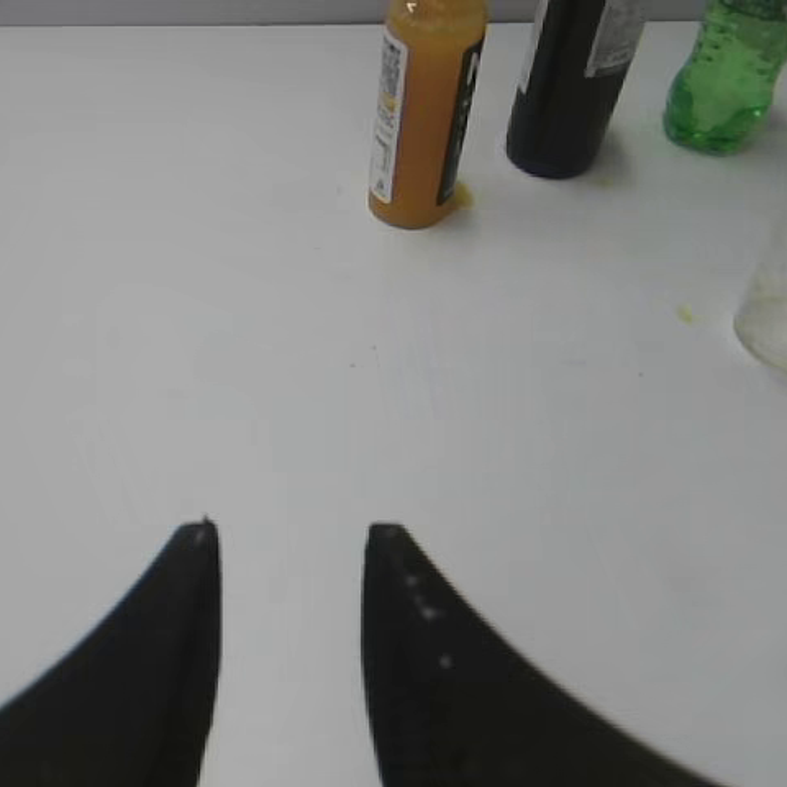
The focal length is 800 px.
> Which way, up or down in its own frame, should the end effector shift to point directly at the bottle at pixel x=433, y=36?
up
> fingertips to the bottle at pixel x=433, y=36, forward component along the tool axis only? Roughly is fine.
12 in
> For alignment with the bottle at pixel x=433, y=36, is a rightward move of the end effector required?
yes
